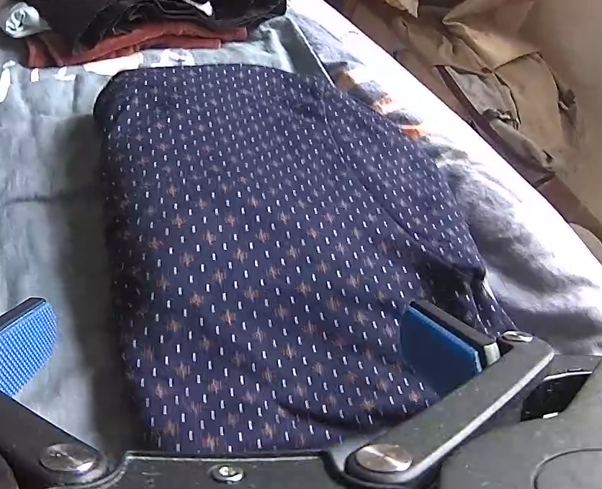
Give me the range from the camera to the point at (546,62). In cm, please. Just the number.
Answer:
102.4
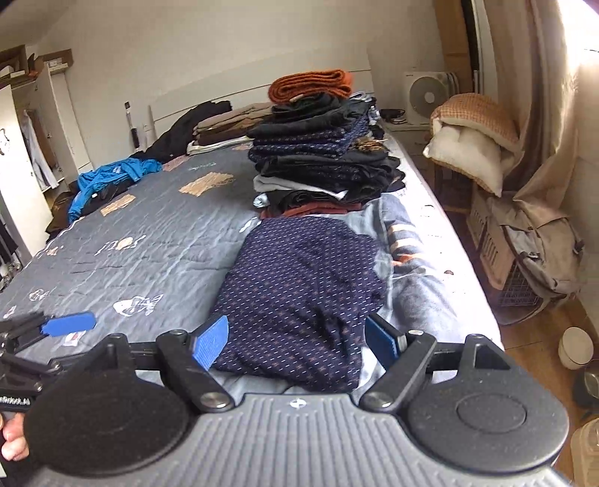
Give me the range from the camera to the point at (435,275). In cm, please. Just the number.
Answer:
37.3
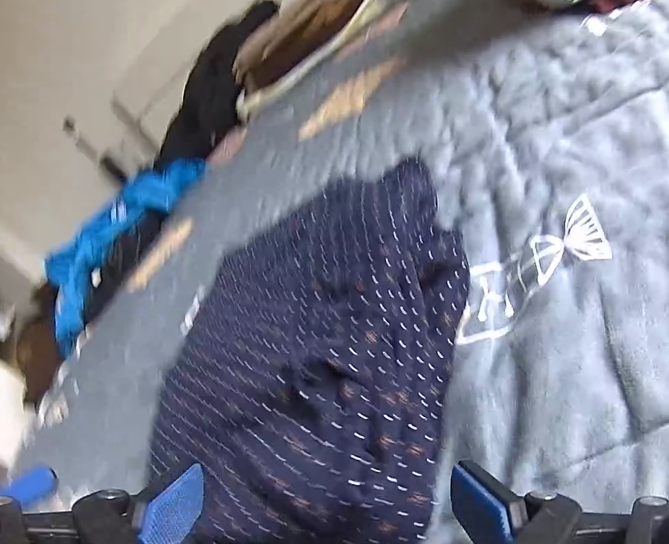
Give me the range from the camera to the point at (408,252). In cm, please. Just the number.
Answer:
27.4
